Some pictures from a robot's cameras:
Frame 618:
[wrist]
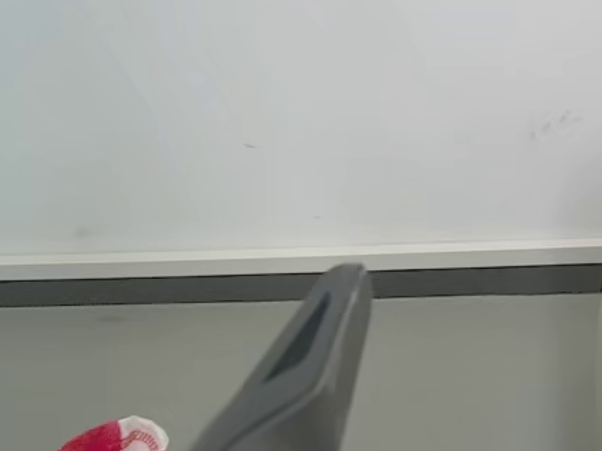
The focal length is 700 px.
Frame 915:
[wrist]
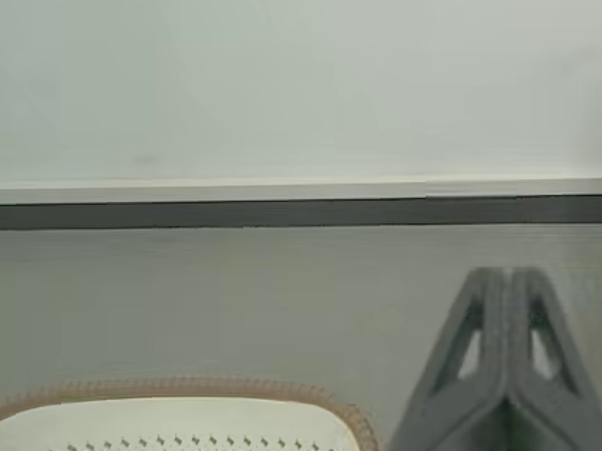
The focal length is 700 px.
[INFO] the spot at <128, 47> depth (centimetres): 81.6
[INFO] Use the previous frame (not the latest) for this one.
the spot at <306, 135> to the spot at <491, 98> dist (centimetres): 18.2
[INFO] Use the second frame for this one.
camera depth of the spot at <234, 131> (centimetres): 84.7
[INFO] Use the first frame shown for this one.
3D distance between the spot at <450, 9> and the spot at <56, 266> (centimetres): 52.5
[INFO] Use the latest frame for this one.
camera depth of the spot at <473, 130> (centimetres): 75.7
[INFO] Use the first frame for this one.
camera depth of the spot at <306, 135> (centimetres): 69.7
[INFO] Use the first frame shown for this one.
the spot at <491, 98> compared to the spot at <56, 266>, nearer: spot at <491, 98>
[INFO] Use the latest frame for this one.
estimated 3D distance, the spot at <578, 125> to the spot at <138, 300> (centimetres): 52.8
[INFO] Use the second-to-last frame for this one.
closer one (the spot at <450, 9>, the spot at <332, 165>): spot at <450, 9>
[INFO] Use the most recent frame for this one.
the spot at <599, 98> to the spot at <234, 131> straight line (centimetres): 41.1
